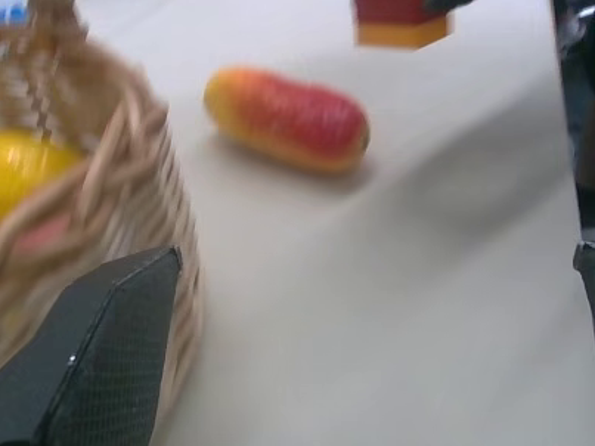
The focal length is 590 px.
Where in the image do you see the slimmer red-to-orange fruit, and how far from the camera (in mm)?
[287, 120], 322 mm

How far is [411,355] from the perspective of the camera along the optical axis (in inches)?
8.66

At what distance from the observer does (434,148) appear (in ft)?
1.125

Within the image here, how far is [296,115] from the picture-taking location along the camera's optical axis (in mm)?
319

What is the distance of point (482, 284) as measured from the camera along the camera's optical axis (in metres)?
0.248

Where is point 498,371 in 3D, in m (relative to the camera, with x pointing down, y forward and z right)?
(0.055, 0.211, 0.074)

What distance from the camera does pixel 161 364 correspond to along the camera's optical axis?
0.305 feet

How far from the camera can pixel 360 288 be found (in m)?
0.251

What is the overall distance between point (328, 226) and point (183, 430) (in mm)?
127

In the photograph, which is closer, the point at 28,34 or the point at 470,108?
the point at 28,34

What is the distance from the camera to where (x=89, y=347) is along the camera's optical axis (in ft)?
0.218

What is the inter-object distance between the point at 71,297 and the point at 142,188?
2.96 inches

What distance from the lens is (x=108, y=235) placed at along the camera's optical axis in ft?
0.446

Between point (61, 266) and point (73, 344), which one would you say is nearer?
point (73, 344)

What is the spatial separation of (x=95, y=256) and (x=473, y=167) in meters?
0.241

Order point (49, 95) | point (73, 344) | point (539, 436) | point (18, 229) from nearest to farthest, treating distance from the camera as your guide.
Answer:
point (73, 344)
point (18, 229)
point (539, 436)
point (49, 95)

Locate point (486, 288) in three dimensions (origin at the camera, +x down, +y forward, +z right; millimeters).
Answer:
(28, 246, 81)

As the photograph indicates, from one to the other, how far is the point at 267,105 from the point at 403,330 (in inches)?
6.23
